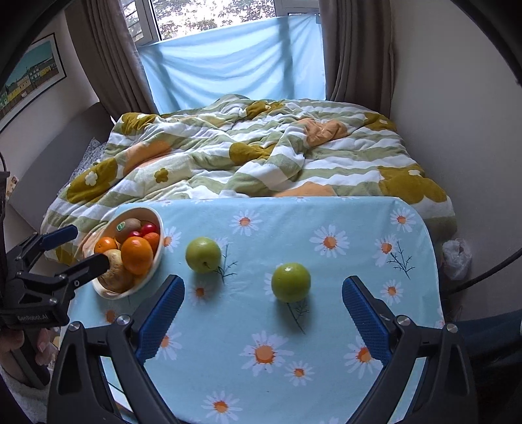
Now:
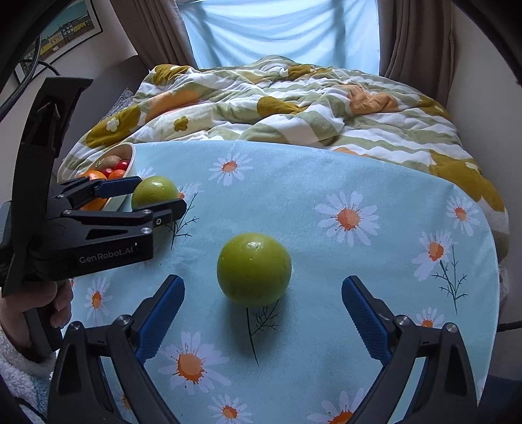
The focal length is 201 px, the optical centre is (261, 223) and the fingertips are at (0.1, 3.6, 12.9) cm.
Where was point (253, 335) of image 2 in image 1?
[297, 319]
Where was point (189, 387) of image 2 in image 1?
[268, 368]
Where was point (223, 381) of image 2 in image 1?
[289, 353]
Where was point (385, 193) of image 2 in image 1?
[349, 220]
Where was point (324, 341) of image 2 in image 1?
[337, 311]
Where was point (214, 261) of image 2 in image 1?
[259, 285]
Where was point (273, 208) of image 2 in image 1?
[285, 245]
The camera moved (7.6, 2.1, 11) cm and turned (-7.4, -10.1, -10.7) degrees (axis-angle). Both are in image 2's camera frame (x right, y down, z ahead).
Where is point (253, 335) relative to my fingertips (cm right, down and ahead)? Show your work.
Same point in image 1: (297, 319)
Lens distortion: large, but it has little effect on this depth
With the camera's turn undone = (297, 319) rotated by (7.4, 10.1, 10.7) degrees = (316, 300)
Parallax in x = 316 - 253 = 63 px
Pixels from centre = 316 - 261 = 55 px
Depth = (focal length * move right - pixels from centre * move ahead) / parallax = (201 * 7.6 - 55 * 11) / 63 = (1527.6 - 605) / 63 = 922.6 / 63 = 14.6 cm
Right of the camera ~ -0.6 cm
Down from the camera ~ 9.1 cm
From the fingertips = (right, down, depth) - fingertips = (-0.6, 9.1, 14.6) - (0.1, 3.6, 12.9) = (-0.7, 5.5, 1.7) cm
Between the fingers? no
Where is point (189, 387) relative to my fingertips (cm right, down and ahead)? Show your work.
Same point in image 1: (268, 368)
Lens distortion: too large to triangulate
Depth by eye ~ 11.8 cm
Right of the camera ~ -6.1 cm
Down from the camera ~ 13.9 cm
From the fingertips = (right, down, depth) - fingertips = (-6.1, 13.9, 11.8) - (0.1, 3.6, 12.9) = (-6.2, 10.3, -1.1) cm
Between the fingers? no
